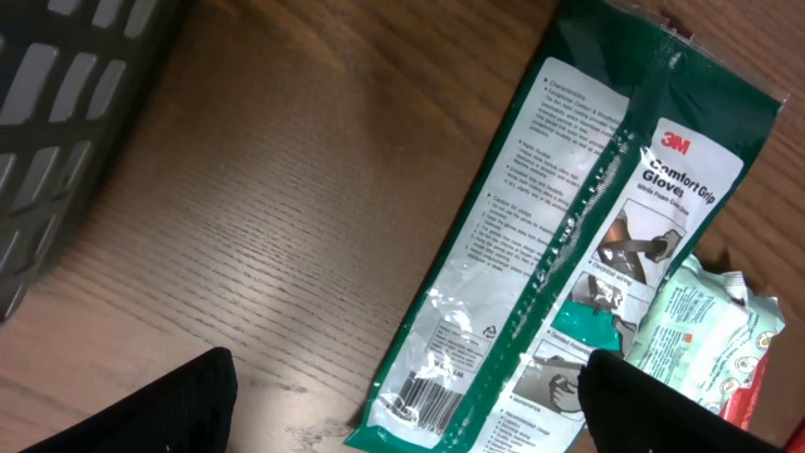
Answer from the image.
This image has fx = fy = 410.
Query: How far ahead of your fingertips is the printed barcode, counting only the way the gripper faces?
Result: Still 106 mm.
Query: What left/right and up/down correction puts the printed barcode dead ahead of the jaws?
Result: I'd say 13 mm to the right and 136 mm down.
